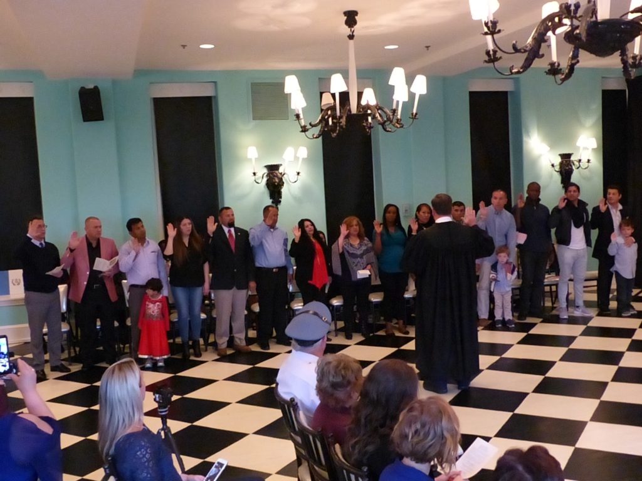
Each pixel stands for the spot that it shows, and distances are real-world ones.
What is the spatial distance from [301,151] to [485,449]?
6.26m

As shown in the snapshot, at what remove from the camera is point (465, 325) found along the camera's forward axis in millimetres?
5254

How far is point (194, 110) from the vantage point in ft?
27.6

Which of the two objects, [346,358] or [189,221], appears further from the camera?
[189,221]

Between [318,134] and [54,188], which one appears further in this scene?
[54,188]

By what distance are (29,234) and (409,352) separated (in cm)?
369

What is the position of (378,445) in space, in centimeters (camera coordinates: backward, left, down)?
(-248, -21, 74)

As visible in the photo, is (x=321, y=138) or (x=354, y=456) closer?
(x=354, y=456)

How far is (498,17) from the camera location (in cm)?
650

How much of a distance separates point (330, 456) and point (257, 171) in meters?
6.17

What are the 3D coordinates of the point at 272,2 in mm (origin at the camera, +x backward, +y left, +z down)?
(-5543, 391, -1918)

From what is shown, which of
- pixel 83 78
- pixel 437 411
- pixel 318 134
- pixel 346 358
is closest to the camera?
pixel 437 411

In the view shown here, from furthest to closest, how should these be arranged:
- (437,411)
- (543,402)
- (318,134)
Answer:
(318,134), (543,402), (437,411)

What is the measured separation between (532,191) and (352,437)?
572 centimetres

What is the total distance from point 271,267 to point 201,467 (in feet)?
10.1

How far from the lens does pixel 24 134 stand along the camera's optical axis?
775 cm

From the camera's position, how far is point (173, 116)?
836cm

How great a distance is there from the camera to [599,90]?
9.89 metres

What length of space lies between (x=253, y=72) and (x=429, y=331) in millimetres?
4506

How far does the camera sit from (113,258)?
6.71 m

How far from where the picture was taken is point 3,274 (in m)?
7.65

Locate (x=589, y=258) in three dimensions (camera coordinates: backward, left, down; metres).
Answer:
(-9.83, -3.82, 0.26)

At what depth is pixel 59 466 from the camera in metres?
2.41
